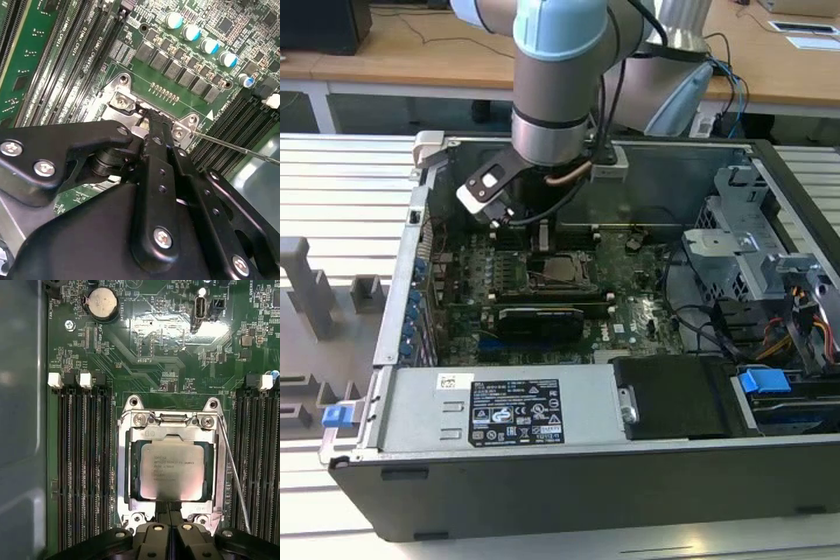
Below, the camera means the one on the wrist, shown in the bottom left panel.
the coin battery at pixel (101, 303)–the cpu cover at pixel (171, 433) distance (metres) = 0.10
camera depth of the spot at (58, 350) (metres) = 0.17
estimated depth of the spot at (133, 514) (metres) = 0.16
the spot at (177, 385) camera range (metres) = 0.16
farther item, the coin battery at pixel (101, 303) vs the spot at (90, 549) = coin battery at pixel (101, 303)
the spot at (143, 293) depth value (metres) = 0.16
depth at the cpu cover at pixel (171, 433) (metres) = 0.16
